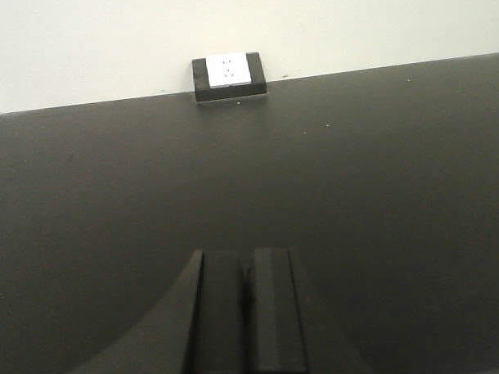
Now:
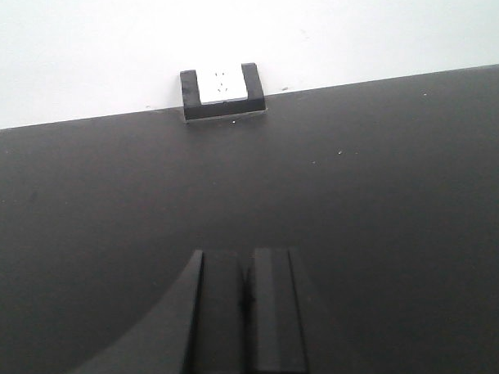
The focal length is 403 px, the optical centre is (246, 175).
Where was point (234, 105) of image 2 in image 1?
[239, 88]
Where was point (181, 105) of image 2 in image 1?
[192, 89]
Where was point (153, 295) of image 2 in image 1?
[172, 223]
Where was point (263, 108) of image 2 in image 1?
[265, 92]
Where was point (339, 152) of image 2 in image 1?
[328, 125]
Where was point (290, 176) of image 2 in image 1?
[284, 143]
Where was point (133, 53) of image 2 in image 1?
[151, 43]
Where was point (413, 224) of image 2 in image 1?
[380, 175]
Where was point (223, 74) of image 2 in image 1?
[230, 61]
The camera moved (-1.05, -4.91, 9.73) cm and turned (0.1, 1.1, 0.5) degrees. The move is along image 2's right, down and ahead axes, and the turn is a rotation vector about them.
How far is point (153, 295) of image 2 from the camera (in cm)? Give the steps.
Same point in image 1: (172, 223)
Lens distortion: small
With the camera's turn undone = (172, 223) rotated by (-0.1, -1.1, -0.5) degrees = (164, 225)
Disparity in y = 225 - 295 = -70 px
Pixels from centre = 225 - 175 = 50 px
Depth = (focal length * move down - pixels from centre * move ahead) / disparity = (403 * (-4.91) - 50 * 9.73) / (-70) = (-1978.73 - 486.5) / (-70) = -2465.23 / (-70) = 35.2 cm
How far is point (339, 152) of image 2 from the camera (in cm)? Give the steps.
Same point in image 1: (328, 125)
Lens distortion: small
With the camera's turn undone = (328, 125) rotated by (-0.1, -1.1, -0.5) degrees = (320, 125)
Disparity in y = 125 - 152 = -27 px
Pixels from centre = 125 - 175 = -50 px
Depth = (focal length * move down - pixels from centre * move ahead) / disparity = (403 * (-4.91) - (-50) * 9.73) / (-27) = (-1978.73 - (-486.5)) / (-27) = -1492.23 / (-27) = 55.3 cm
